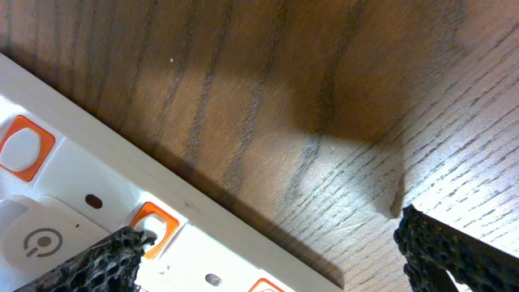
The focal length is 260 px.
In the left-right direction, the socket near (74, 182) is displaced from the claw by 3 inches to the left.
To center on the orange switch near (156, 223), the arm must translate left.
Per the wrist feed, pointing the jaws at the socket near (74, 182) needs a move up.
